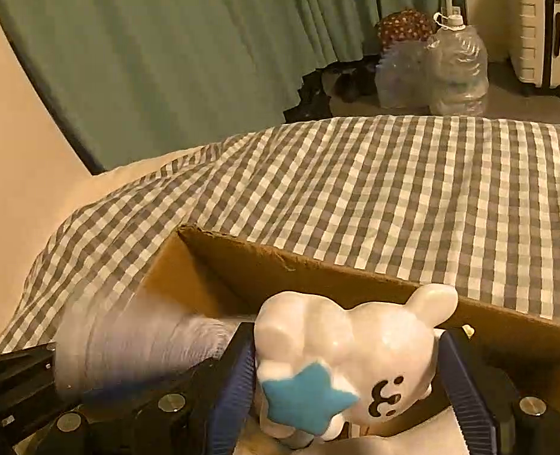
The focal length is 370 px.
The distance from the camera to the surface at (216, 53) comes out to one hundred twenty-two centimetres.
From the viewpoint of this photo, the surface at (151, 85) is ninety-nine centimetres away.
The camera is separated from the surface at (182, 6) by one hundred four centimetres.
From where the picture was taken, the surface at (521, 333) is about twelve centimetres away.
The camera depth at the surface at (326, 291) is eighteen centimetres.
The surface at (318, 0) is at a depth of one hundred seventy-nine centimetres.
